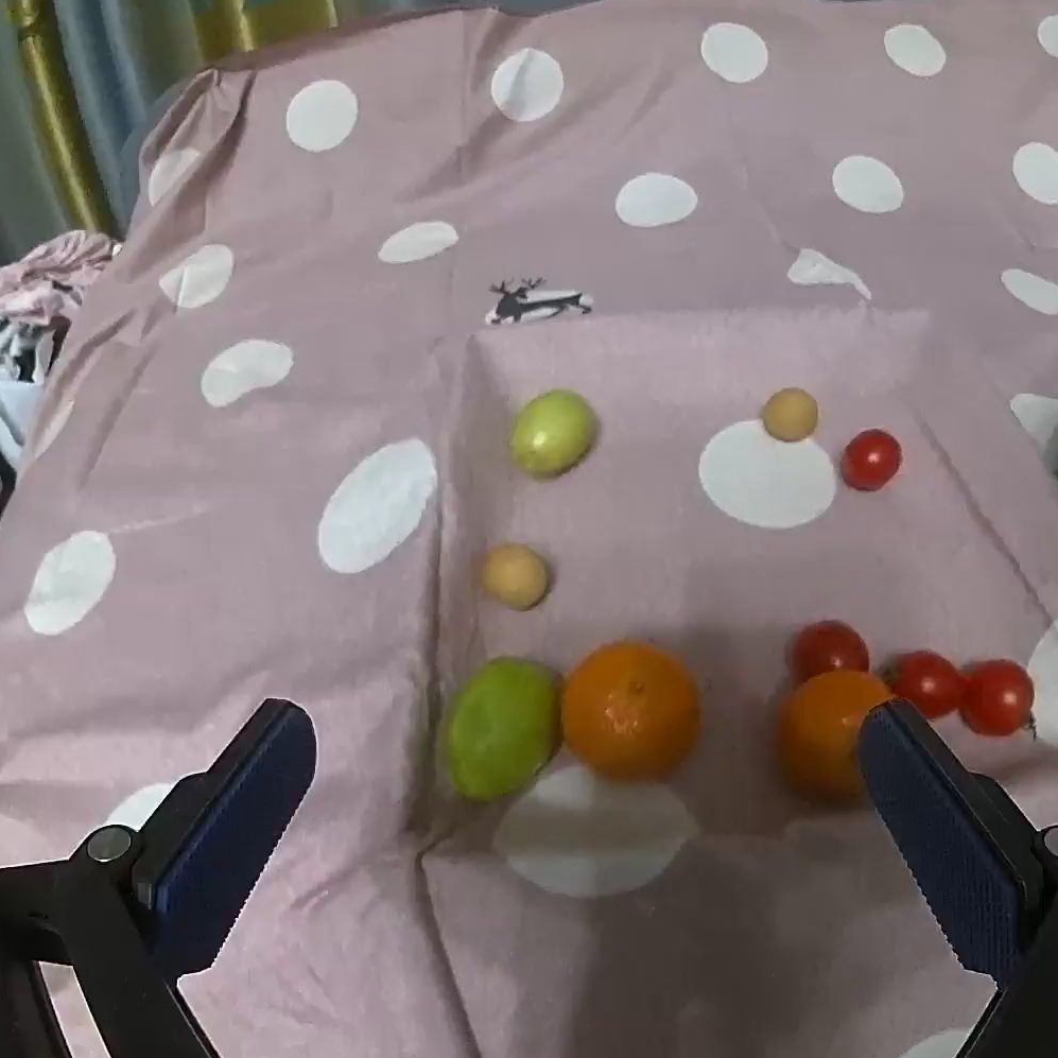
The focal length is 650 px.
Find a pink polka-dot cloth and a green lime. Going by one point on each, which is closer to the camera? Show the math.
Pink polka-dot cloth: at (649, 342), depth ≈ 34.7 cm
Green lime: at (498, 740), depth ≈ 19.8 cm
Comparison: 19.8 < 34.7
Closer: green lime
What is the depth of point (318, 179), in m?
0.504
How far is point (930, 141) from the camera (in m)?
0.496
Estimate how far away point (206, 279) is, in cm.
46.6
